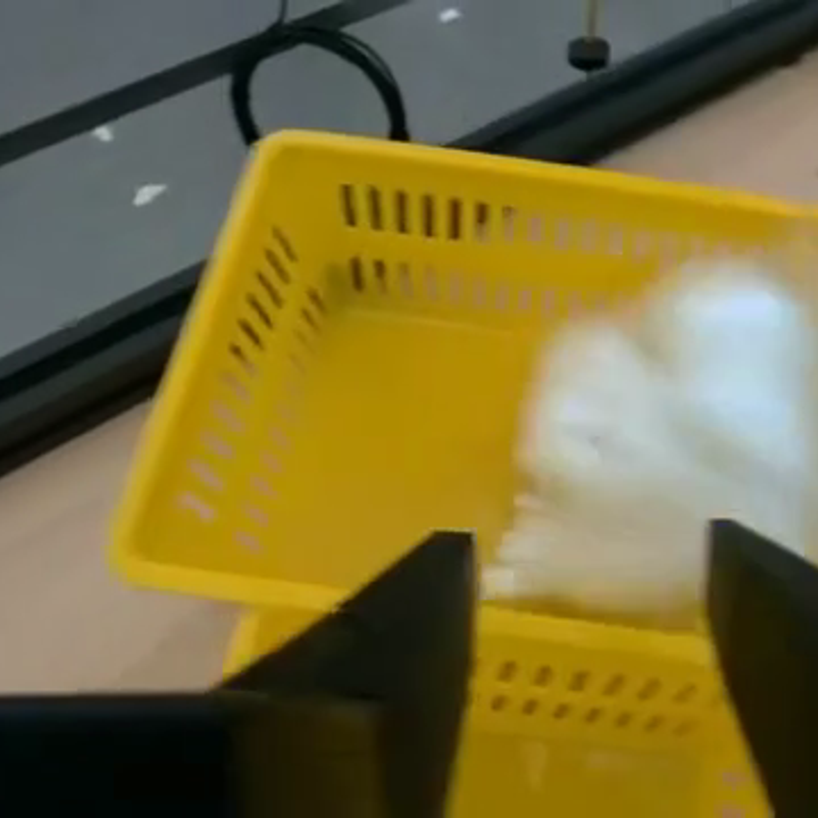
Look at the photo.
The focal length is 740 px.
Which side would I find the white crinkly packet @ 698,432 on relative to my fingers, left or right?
Right
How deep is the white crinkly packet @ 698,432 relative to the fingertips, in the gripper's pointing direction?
2.2 in
